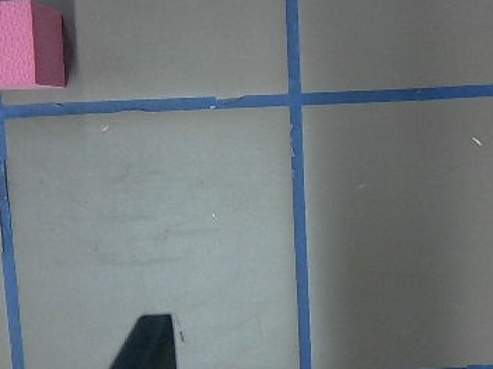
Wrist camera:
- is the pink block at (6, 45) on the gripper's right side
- no
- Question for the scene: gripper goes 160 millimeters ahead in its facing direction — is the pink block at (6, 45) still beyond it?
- yes
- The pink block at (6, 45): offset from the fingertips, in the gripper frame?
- left by 243 millimeters, then up by 59 millimeters, then forward by 316 millimeters
